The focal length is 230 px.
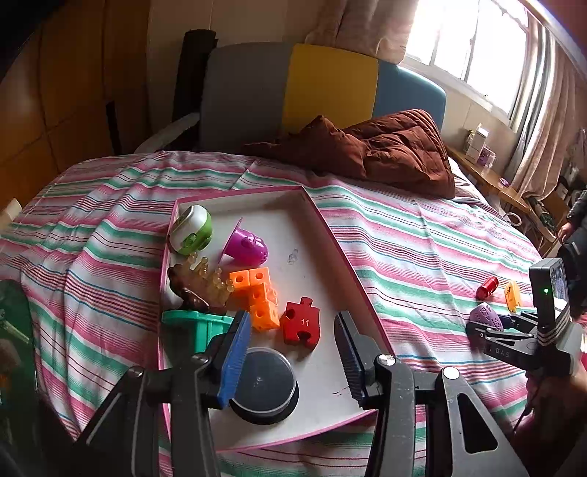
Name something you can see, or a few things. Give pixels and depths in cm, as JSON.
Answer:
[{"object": "pink tray", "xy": [330, 235], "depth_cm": 25.8}]

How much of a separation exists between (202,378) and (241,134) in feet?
3.278

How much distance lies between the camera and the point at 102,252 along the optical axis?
23.9 cm

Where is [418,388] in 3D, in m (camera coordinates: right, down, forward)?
(0.046, 0.048, 0.061)

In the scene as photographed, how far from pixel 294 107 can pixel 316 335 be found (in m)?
0.902

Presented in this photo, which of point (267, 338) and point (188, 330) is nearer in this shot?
point (188, 330)

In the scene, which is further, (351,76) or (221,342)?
(351,76)

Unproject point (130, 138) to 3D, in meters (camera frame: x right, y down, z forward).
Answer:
(-0.877, -0.639, 0.865)

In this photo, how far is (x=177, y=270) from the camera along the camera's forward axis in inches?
6.47

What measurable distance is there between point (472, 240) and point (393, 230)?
0.230 meters

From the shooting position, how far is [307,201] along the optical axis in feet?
1.014

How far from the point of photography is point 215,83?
0.720m

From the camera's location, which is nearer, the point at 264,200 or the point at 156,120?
the point at 264,200

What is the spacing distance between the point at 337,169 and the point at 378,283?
263mm

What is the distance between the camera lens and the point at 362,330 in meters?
0.205

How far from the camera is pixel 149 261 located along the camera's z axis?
241 mm

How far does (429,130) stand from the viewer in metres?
0.497

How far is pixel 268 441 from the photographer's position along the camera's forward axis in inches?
5.18
